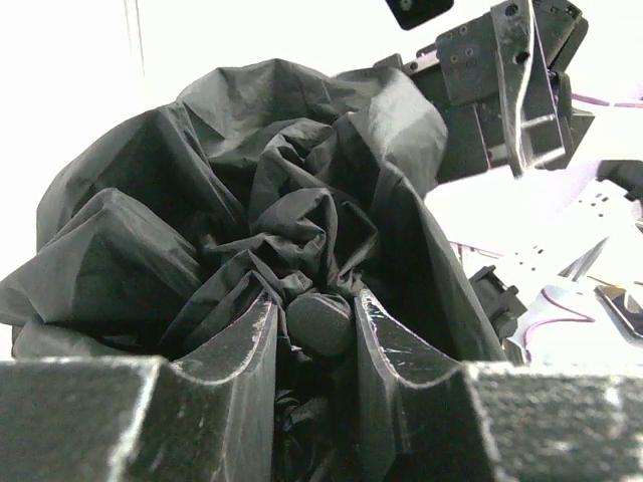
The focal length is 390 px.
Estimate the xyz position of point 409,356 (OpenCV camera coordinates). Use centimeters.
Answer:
(1.7, 2.3, 7.9)

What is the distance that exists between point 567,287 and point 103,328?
0.906 meters

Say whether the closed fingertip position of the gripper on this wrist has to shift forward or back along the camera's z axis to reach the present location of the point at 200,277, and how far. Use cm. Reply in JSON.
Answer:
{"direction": "forward", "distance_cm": 3.2}

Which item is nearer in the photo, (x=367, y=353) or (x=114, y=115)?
(x=367, y=353)

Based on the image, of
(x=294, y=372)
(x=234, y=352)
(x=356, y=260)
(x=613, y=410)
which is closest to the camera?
(x=613, y=410)

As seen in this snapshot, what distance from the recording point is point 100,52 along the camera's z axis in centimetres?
72.6

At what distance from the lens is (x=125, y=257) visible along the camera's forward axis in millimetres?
179

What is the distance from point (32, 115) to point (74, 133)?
0.095 m

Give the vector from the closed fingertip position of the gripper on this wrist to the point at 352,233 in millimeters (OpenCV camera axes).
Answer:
(14, -23, 29)

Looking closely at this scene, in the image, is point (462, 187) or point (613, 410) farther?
point (462, 187)

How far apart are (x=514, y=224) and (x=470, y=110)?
0.673m

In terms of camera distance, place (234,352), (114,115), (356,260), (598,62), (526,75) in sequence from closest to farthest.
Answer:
1. (234,352)
2. (356,260)
3. (526,75)
4. (598,62)
5. (114,115)

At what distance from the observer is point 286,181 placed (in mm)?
191

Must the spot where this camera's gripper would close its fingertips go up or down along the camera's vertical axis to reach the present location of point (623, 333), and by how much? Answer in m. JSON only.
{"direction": "down", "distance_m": 0.155}

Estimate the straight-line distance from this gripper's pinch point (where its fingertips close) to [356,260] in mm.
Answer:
23

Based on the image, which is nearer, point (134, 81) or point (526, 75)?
point (526, 75)

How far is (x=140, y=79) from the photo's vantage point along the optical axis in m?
0.832

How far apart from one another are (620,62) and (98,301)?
2.717 ft

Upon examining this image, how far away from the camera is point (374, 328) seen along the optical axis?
97mm

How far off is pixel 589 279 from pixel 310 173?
89.9 cm

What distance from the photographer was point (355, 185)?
0.643 ft

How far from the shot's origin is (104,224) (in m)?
0.175

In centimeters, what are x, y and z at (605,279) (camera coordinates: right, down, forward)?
(62.2, 7.9, 86.3)

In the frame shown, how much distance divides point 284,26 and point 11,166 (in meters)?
0.515

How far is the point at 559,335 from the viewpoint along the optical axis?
0.711 m

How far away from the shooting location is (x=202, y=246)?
0.191 metres

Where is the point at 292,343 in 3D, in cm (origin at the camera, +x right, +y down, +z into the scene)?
(-1.1, 3.3, 13.1)
